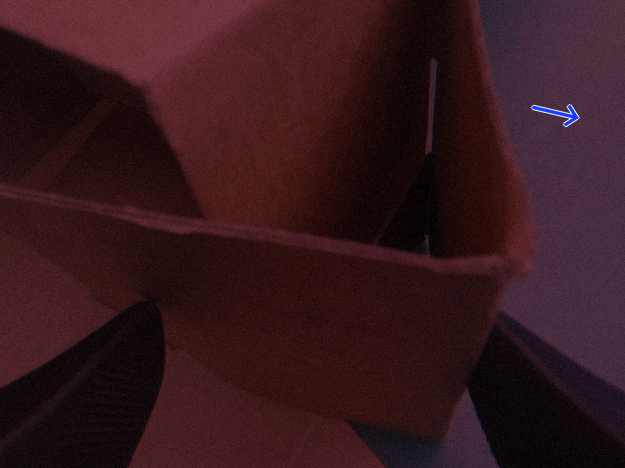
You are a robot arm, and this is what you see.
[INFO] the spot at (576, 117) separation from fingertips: 10 in
